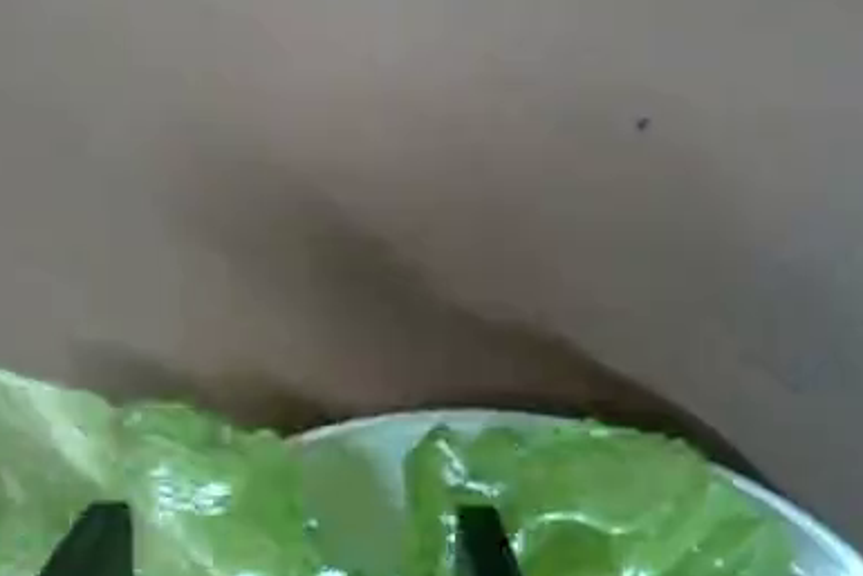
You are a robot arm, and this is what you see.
**Distance of the ruffled leaves located at (292, 543) from the gripper fingertips, in millimetres?**
6

